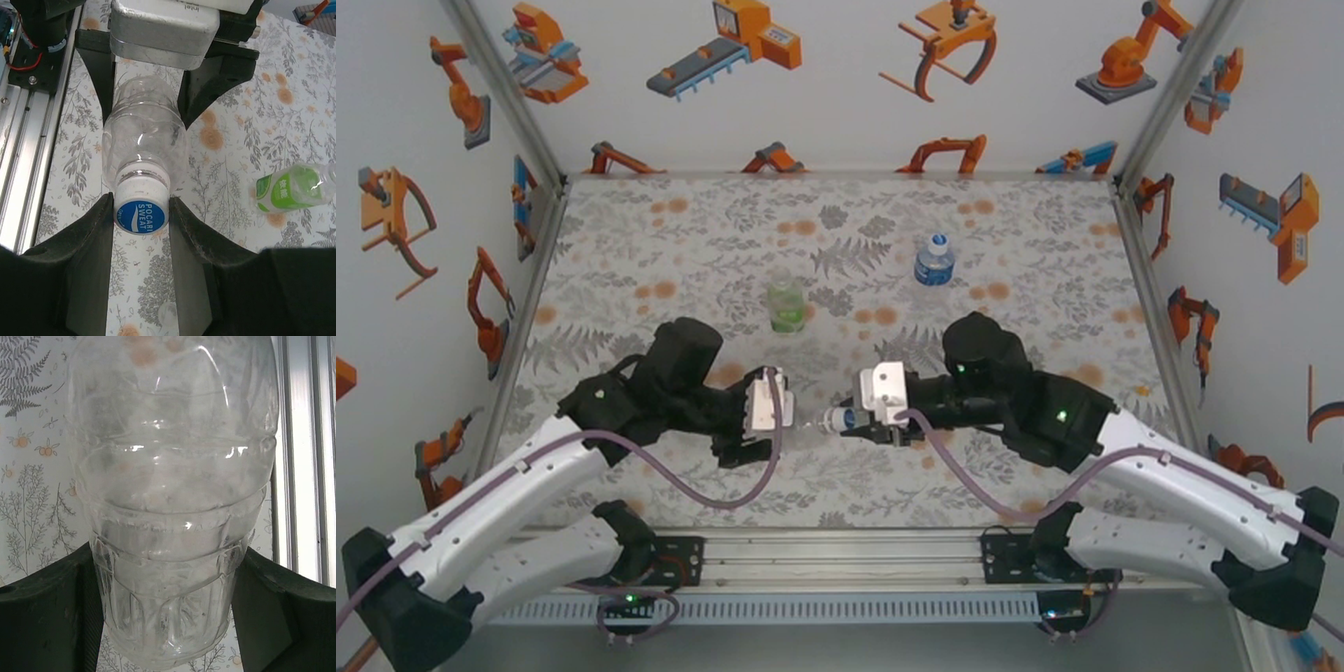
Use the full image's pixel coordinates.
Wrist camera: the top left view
How far ahead of the fingertips is the green-tinted bottle at <298, 185>, measured along the gripper's pointing direction? Answer: 5.5 in.
How far to the left or right of where the gripper is pointing is the green-tinted bottle at <298, 185>? Answer: Right 8.2 in.
